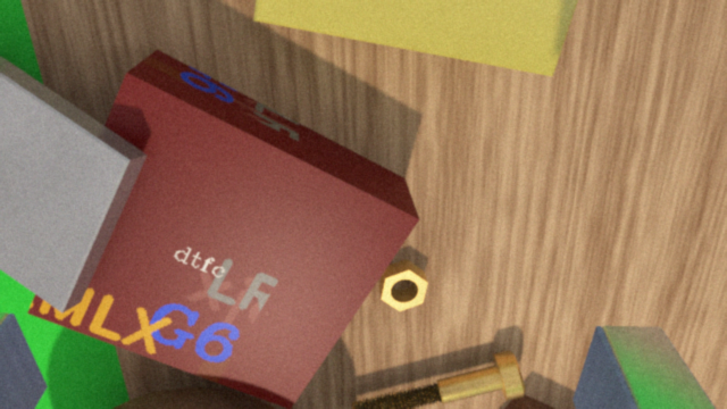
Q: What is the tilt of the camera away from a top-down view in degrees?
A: 26
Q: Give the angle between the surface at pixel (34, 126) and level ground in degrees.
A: 21
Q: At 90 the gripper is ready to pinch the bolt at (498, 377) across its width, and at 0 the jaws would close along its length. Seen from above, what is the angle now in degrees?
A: 15
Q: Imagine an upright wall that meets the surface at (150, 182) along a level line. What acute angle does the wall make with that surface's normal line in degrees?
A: 0
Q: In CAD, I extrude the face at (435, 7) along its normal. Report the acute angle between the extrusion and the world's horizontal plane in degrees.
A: 90
